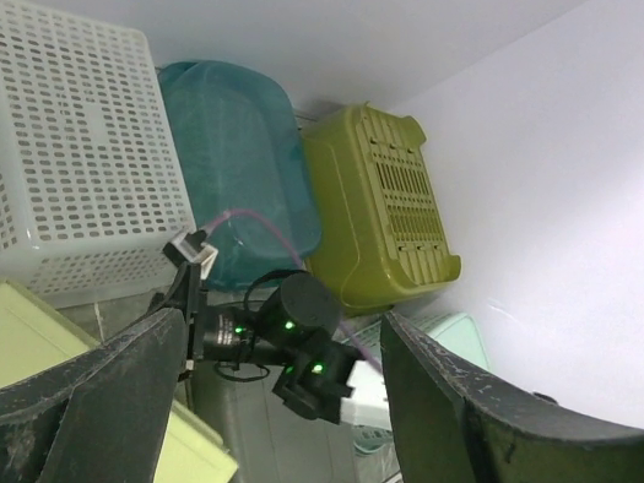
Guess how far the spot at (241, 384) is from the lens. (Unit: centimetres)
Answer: approx. 59.9 centimetres
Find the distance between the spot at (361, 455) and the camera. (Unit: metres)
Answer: approx. 0.808 metres
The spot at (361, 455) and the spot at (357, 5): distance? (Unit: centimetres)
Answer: approx. 71.3 centimetres
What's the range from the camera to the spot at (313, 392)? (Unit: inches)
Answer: approx. 19.3 inches
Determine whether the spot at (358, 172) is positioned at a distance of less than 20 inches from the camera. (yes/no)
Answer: no
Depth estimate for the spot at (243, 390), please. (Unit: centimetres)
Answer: approx. 59.8 centimetres
